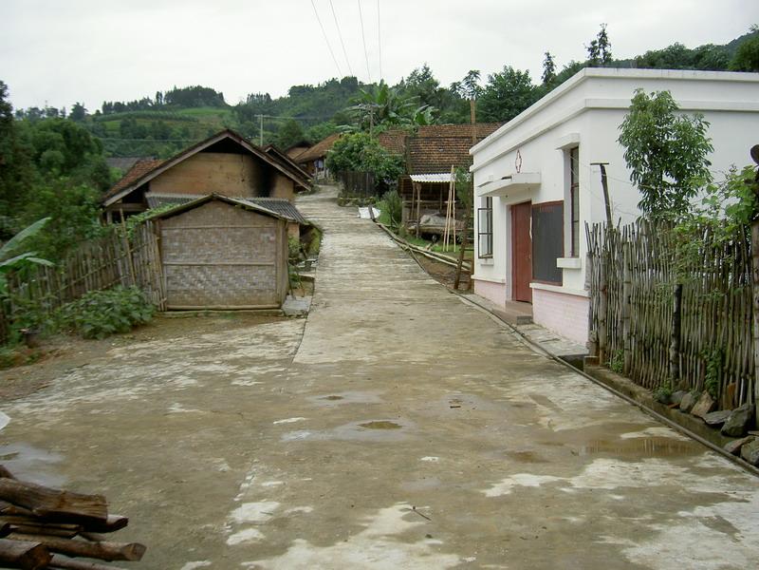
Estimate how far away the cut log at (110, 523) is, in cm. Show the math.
Edges: (88, 530), (128, 517)
Actual size ≈ 20.5 cm
Size in pixels = √((128 − 88)² + (530 − 517)²) = 42 px
Focal length ≈ 730 px
Distance from the camera = focal length × actual size / size in pixels = 730 × 20.5 / 42 = 356.3 cm
